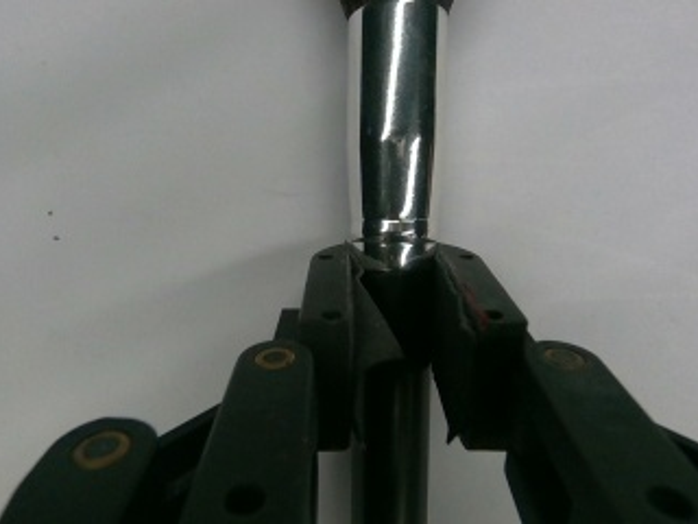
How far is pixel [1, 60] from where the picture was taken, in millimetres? 108 millimetres
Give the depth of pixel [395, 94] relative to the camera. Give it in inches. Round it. 3 inches
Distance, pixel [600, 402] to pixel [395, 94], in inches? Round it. 2 inches
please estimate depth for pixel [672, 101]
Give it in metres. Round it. 0.11 metres
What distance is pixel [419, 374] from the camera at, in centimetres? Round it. 9 centimetres
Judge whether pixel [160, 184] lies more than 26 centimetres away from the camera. no
